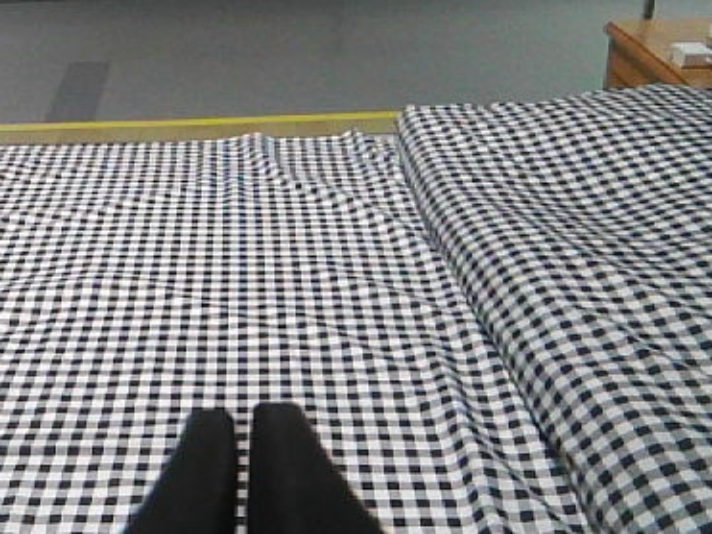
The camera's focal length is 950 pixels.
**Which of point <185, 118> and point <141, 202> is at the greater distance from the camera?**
point <185, 118>

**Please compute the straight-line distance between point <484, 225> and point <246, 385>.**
~1.1 feet

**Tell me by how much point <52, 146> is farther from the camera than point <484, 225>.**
~1.2 feet

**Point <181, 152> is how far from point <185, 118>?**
~5.7 feet

